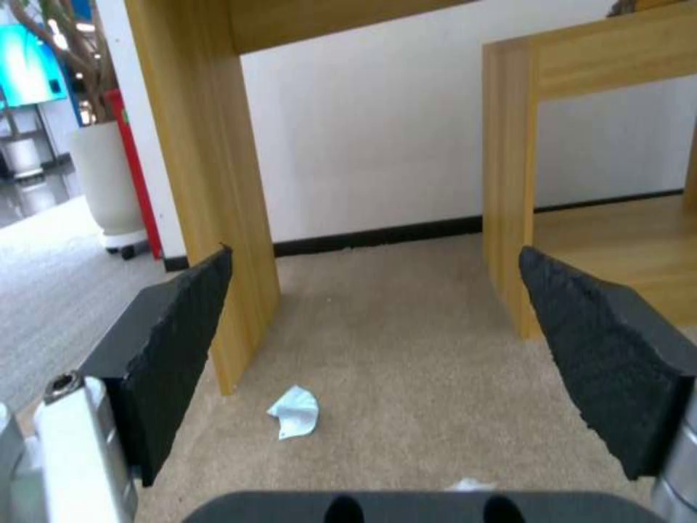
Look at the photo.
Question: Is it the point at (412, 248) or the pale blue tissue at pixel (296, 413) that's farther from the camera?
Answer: The point at (412, 248)

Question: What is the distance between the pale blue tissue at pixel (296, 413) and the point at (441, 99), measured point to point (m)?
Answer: 0.905 metres

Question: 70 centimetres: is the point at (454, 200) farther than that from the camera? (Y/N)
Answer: Y

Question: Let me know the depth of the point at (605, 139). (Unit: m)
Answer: 1.140 metres

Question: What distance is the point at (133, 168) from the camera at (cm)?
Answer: 154.1 centimetres

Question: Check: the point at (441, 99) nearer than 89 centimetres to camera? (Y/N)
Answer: N

